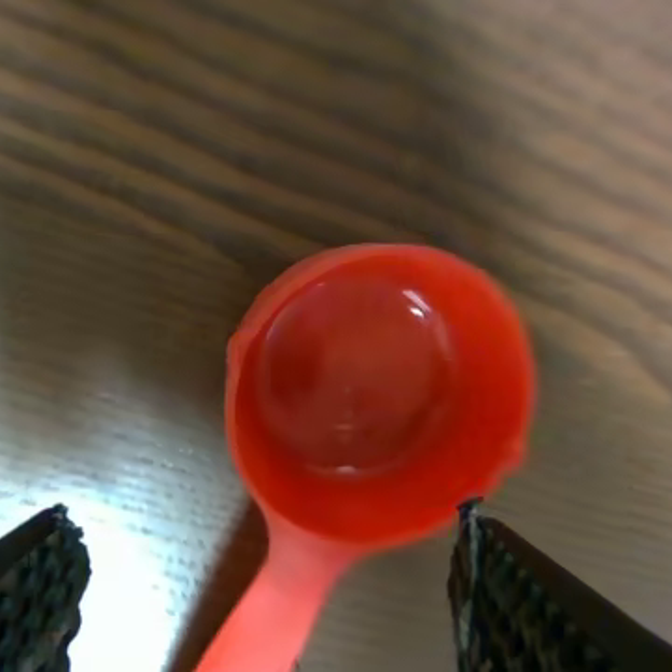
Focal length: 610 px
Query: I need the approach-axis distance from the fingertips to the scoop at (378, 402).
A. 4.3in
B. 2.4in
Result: B
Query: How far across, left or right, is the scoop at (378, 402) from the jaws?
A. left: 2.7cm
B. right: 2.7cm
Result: B
